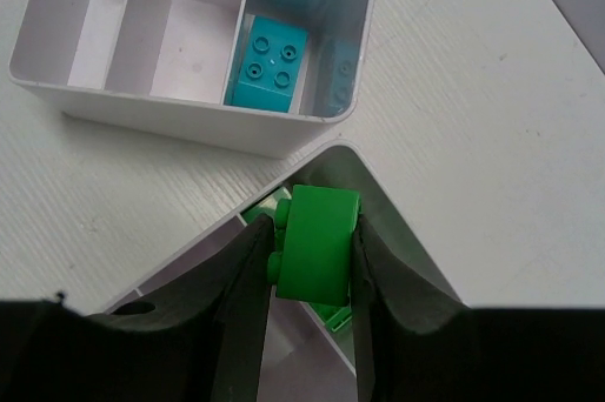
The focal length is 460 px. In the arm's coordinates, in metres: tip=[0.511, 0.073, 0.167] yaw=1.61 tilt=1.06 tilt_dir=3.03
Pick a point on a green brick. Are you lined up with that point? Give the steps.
Green brick: pixel (319, 255)
Where the gripper would land, going straight down: (311, 224)
Error right in the image ~ -0.001 m
Error up in the image ~ -0.009 m
Image right, in the arm's axes = (cos(yaw), sin(yaw)) = (cos(1.61), sin(1.61)) = (-0.039, 0.999)
Image up, in the arm's axes = (-sin(yaw), cos(yaw)) = (-0.999, -0.039)
Move = error right * image right + error up * image up = -0.001 * (-0.039, 0.999) + (-0.009) * (-0.999, -0.039) = (0.009, -0.001) m
Target = tip + move = (0.511, 0.073) + (0.009, -0.001) = (0.520, 0.072) m
Length of the move = sqrt(0.009**2 + (-0.001)**2) = 0.009 m
Lined up (within 0.02 m)? 0.009 < 0.02, so yes
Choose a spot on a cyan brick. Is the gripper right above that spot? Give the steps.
Cyan brick: pixel (267, 61)
Where the gripper would land, going straight down: (311, 224)
Error right in the image ~ -0.004 m
Error up in the image ~ 0.095 m
Image right, in the arm's axes = (cos(yaw), sin(yaw)) = (cos(1.61), sin(1.61)) = (-0.039, 0.999)
Image up, in the arm's axes = (-sin(yaw), cos(yaw)) = (-0.999, -0.039)
Move = error right * image right + error up * image up = -0.004 * (-0.039, 0.999) + 0.095 * (-0.999, -0.039) = (-0.095, -0.008) m
Target = tip + move = (0.511, 0.073) + (-0.095, -0.008) = (0.416, 0.065) m
Length of the move = sqrt((-0.095)**2 + (-0.008)**2) = 0.095 m
Lined up (within 0.02 m)? 0.095 >= 0.02, so no
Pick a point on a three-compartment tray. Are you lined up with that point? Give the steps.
Three-compartment tray: pixel (131, 102)
Where the gripper would land, going straight down: (311, 224)
Error right in the image ~ -0.067 m
Error up in the image ~ 0.054 m
Image right, in the arm's axes = (cos(yaw), sin(yaw)) = (cos(1.61), sin(1.61)) = (-0.039, 0.999)
Image up, in the arm's axes = (-sin(yaw), cos(yaw)) = (-0.999, -0.039)
Move = error right * image right + error up * image up = -0.067 * (-0.039, 0.999) + 0.054 * (-0.999, -0.039) = (-0.051, -0.069) m
Target = tip + move = (0.511, 0.073) + (-0.051, -0.069) = (0.460, 0.004) m
Length of the move = sqrt((-0.051)**2 + (-0.069)**2) = 0.086 m
Lined up (within 0.02 m)? 0.086 >= 0.02, so no
